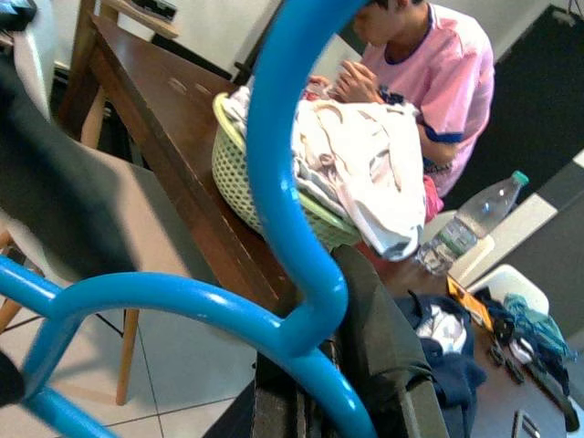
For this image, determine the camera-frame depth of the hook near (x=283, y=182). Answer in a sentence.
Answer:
The estimated depth of the hook near (x=283, y=182) from the camera is 6.0 cm.
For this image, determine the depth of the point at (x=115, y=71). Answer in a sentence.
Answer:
The estimated depth of the point at (x=115, y=71) from the camera is 64.0 cm.
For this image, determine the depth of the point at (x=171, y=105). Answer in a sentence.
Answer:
The estimated depth of the point at (x=171, y=105) from the camera is 62.4 cm.
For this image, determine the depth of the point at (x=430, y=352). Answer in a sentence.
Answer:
The estimated depth of the point at (x=430, y=352) from the camera is 40.9 cm.
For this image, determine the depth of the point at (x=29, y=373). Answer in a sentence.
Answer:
The estimated depth of the point at (x=29, y=373) from the camera is 8.8 cm.
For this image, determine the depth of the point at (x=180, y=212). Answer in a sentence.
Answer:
The estimated depth of the point at (x=180, y=212) from the camera is 52.1 cm.
